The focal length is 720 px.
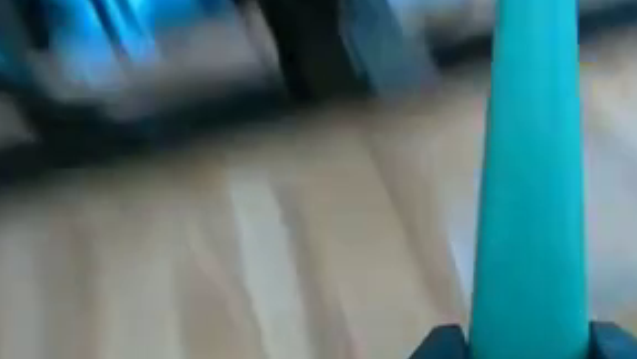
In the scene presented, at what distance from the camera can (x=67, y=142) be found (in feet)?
1.851

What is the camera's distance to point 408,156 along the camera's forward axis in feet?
1.677

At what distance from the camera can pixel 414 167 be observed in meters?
0.498

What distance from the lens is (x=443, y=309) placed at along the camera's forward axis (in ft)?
1.283

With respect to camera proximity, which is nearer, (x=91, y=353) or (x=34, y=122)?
(x=91, y=353)

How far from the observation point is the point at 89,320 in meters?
0.443

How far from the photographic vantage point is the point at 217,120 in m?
0.564

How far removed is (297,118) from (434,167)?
0.422 feet

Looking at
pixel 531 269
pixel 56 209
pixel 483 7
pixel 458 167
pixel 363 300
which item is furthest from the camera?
pixel 483 7

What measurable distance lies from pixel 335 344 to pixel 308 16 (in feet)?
0.790

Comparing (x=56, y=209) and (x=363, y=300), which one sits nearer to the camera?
(x=363, y=300)

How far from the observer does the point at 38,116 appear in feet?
1.817

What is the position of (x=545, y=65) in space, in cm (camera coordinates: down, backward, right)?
(-1.9, -11.4, 3.7)

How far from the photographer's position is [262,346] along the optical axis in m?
0.398

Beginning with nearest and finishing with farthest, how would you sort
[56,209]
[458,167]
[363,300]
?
[363,300] → [458,167] → [56,209]

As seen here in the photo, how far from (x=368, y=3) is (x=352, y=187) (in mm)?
156

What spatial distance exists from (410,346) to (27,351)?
215 mm

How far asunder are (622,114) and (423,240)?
0.620ft

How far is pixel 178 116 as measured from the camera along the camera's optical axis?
0.572 m

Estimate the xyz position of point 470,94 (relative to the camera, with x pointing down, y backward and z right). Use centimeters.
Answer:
(-6.7, -56.0, 11.9)

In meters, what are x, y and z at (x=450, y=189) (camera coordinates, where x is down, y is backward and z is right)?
(0.006, -0.473, 0.088)

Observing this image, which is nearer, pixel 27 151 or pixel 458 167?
pixel 458 167

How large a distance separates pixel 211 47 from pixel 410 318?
14.70 inches
